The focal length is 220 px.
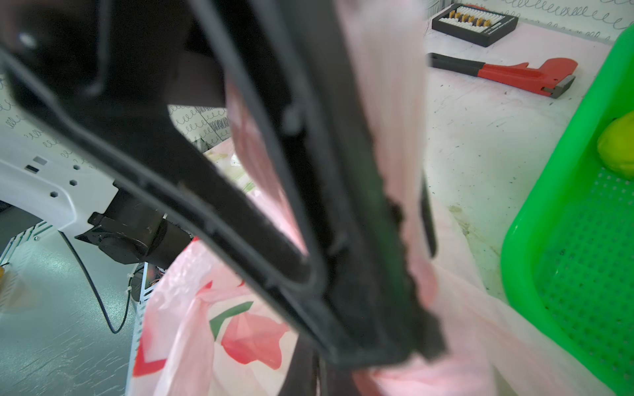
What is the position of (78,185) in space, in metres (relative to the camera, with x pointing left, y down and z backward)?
(0.266, -0.008, -0.250)

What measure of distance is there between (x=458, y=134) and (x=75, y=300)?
0.721 meters

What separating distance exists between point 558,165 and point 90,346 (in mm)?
623

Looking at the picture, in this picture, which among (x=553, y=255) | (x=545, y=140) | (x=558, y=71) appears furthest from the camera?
(x=558, y=71)

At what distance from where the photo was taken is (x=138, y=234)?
29.4cm

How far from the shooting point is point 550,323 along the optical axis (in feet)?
0.445

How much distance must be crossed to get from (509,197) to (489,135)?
0.326ft

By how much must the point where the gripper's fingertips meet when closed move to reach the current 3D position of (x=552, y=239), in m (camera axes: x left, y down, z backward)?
(-0.248, -0.006, -0.135)

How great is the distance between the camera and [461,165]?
31.1 cm

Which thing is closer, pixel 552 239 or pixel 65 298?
pixel 552 239

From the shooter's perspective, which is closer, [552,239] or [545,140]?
[552,239]

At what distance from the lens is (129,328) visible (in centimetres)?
34.1

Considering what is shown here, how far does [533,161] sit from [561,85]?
0.396ft

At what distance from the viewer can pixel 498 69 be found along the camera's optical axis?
1.193 feet

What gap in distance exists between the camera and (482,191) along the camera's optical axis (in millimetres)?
284

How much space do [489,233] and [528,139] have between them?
0.148 metres

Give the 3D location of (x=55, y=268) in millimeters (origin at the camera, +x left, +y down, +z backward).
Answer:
(565, 153, -483)

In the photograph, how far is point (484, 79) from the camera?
380 millimetres

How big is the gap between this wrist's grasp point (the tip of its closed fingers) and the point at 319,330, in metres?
0.054

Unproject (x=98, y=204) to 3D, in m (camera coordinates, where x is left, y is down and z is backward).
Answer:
(0.259, 0.012, -0.266)

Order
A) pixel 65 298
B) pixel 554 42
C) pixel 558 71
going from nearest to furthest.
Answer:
pixel 558 71
pixel 554 42
pixel 65 298

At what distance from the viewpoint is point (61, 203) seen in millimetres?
236

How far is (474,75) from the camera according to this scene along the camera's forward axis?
0.390m

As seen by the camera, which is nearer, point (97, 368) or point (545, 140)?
point (545, 140)

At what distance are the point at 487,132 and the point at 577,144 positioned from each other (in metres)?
0.153

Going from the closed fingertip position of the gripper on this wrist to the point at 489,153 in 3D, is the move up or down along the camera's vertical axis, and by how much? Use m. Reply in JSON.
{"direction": "up", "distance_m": 0.102}

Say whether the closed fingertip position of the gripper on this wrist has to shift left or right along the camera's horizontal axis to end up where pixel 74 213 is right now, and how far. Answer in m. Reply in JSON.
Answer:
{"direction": "left", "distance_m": 0.266}
